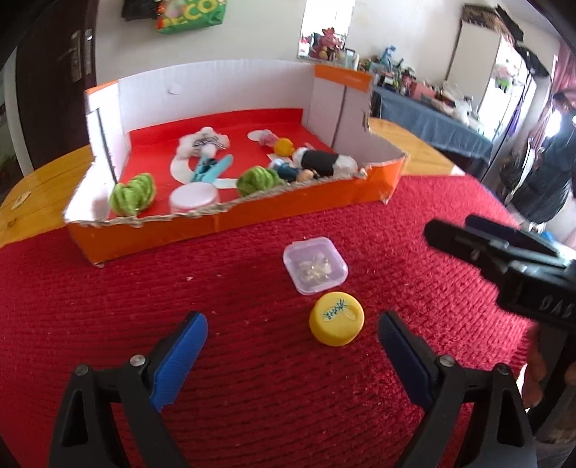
Of point column 234, row 434 and point column 199, row 363, which has the smaller depth?
point column 234, row 434
please estimate depth for point column 281, row 267
14.8 centimeters
In this picture, how far from the camera is point column 256, row 310?
12.4 centimeters
How far is point column 356, row 148 from me, looking through this camera?
24.7 centimeters
Looking from the camera, how much further away is point column 308, row 242 than point column 269, row 373?
4.7 centimeters
Estimate the distance that separates point column 308, row 242 and point column 199, row 363.
9.9 centimeters
